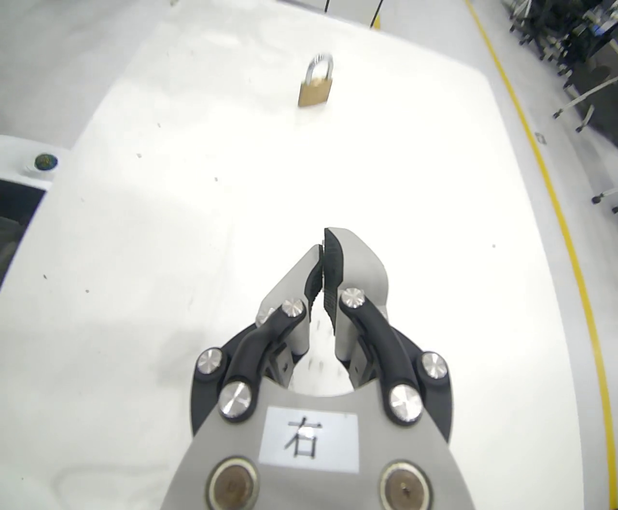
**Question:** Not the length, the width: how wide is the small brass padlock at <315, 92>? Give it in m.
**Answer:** 0.036 m

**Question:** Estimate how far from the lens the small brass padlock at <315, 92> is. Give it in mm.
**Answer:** 291 mm

